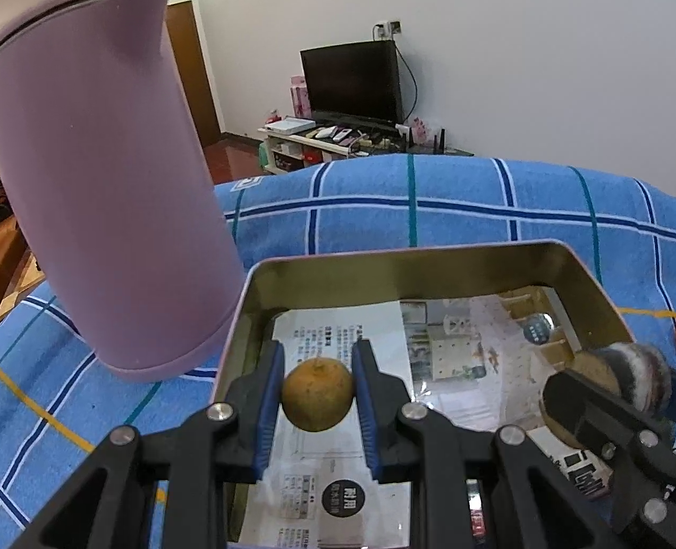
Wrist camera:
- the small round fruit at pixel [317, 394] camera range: 0.101 m
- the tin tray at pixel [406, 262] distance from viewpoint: 0.190 m
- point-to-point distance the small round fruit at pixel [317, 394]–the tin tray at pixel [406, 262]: 0.111 m
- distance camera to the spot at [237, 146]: 3.495 m
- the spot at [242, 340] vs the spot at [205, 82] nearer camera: the spot at [242, 340]
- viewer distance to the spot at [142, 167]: 0.130 m
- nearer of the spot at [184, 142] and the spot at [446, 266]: the spot at [184, 142]
